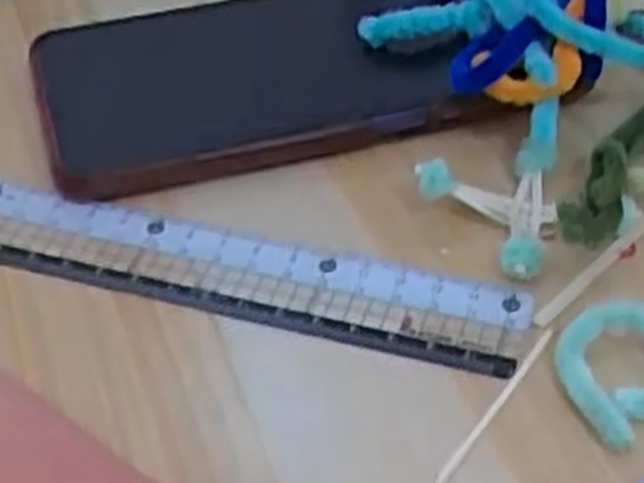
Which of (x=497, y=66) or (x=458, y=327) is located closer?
(x=458, y=327)

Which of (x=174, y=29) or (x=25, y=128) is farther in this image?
(x=174, y=29)

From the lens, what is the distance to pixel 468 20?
1.131 ft

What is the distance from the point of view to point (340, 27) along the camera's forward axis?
39.4 centimetres

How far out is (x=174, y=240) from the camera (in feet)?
0.990

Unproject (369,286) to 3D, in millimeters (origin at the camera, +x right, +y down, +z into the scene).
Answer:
(12, 12, 286)

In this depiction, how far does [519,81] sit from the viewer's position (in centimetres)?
31.1

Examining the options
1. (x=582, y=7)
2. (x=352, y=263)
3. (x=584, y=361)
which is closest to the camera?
(x=584, y=361)

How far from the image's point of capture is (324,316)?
280 millimetres

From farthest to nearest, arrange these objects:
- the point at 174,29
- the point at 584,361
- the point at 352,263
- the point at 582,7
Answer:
the point at 174,29
the point at 582,7
the point at 352,263
the point at 584,361

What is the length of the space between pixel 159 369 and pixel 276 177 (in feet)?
0.236

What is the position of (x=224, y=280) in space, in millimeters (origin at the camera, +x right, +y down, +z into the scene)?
(-25, 10, 291)

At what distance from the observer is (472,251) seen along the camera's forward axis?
29.6cm

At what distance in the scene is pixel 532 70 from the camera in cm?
31.0

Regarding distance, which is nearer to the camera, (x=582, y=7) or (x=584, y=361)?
(x=584, y=361)

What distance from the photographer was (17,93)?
342 millimetres

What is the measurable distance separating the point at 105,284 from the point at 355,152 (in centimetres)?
8.3

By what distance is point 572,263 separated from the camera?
287 mm

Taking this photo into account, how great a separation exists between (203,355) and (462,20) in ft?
0.459

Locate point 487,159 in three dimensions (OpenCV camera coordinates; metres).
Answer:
(0.051, -0.025, 0.337)

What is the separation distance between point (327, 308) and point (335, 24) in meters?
0.146

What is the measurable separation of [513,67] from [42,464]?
0.642 ft

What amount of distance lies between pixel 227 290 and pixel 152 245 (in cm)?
2.7
